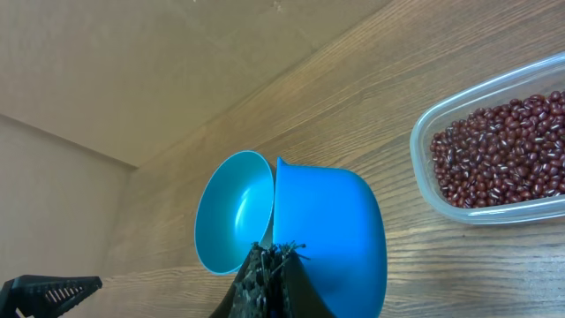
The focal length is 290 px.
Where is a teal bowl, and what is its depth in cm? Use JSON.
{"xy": [234, 221], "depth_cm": 45.6}
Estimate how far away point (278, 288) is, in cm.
7.2
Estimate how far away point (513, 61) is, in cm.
30.8
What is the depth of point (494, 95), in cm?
25.1
